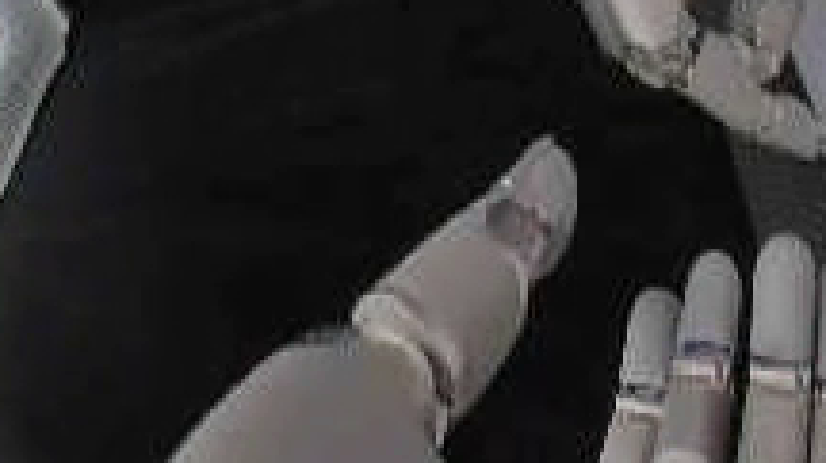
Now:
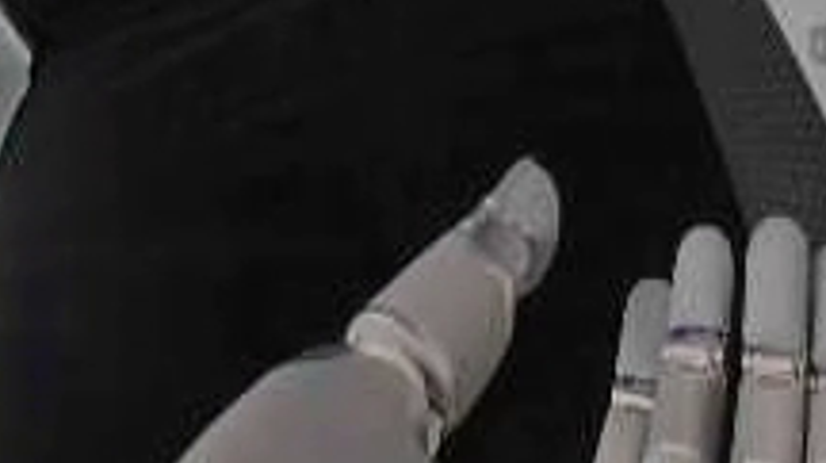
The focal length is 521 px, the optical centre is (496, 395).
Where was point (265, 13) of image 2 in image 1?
[303, 5]
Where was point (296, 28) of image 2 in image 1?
[332, 24]
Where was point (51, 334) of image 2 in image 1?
[76, 304]
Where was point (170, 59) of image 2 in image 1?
[206, 41]
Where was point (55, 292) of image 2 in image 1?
[81, 263]
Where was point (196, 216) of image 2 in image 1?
[225, 202]
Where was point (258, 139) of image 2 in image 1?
[289, 132]
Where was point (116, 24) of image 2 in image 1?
[154, 0]
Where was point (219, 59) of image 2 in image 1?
[255, 47]
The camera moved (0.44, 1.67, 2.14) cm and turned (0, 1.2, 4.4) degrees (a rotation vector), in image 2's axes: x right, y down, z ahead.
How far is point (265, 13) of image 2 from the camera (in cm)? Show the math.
In image 1: (303, 5)
Lens distortion: too large to triangulate
Depth by eye ≈ 113.0 cm
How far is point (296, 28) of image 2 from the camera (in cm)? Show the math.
In image 1: (332, 24)
Lens distortion: too large to triangulate
Depth by eye ≈ 108.1 cm
